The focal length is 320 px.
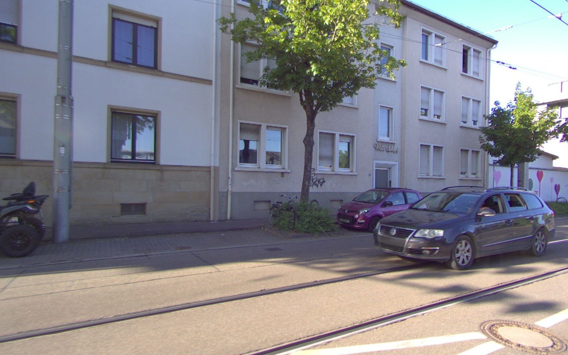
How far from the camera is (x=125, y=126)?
1087 cm

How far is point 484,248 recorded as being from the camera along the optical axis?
6.10 meters

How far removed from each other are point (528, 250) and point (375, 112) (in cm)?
1018

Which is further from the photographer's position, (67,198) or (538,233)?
(67,198)

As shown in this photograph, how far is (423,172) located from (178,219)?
44.9 feet

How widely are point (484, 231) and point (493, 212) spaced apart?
502 mm

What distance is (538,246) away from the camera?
281 inches

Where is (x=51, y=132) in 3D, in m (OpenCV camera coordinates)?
(-5.63, -1.06, 7.75)

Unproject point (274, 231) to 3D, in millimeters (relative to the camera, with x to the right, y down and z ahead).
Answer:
(-304, 1606, 9726)

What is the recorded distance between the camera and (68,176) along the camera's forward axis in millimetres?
8025

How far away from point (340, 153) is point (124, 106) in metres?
9.52

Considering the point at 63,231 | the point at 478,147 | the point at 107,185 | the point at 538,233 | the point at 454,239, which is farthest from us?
the point at 478,147

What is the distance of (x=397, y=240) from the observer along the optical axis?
655 centimetres

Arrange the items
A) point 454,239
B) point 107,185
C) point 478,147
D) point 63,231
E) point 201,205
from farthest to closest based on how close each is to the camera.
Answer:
point 478,147
point 201,205
point 107,185
point 63,231
point 454,239

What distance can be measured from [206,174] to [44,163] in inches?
187

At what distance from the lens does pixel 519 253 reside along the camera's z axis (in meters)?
6.93

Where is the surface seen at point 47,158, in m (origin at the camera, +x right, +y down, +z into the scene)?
(-6.90, -0.52, 9.34)

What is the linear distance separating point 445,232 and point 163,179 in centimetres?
877

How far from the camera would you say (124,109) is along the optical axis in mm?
10511

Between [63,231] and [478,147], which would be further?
[478,147]

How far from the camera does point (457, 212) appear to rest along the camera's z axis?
6.48 m

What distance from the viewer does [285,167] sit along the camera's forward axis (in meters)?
13.3

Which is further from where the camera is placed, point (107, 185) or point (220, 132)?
point (220, 132)
